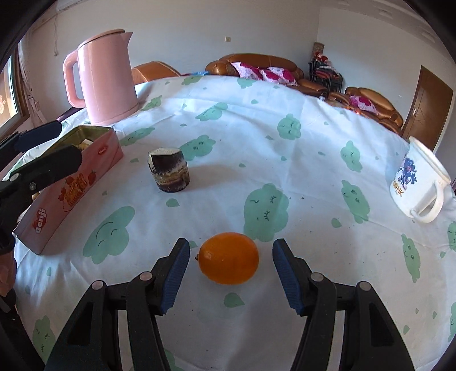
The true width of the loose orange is 4.2 cm.
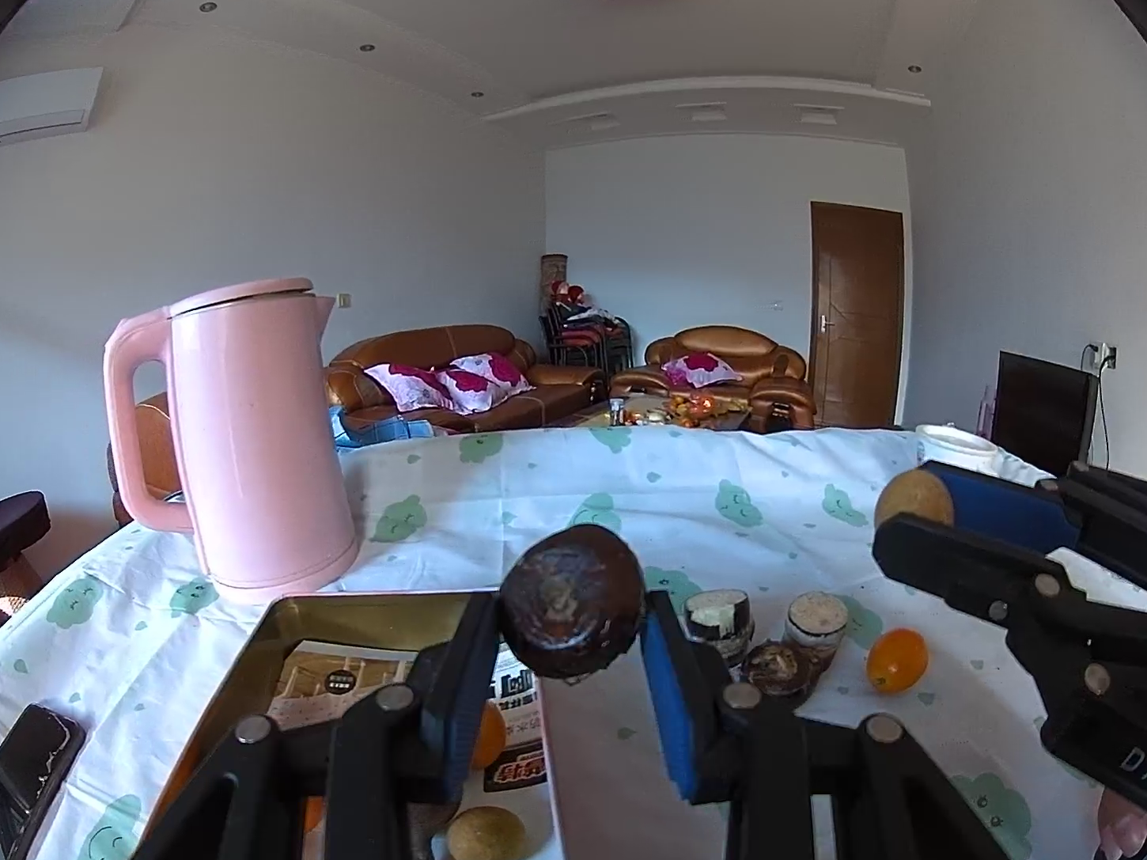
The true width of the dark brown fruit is 3.7 cm.
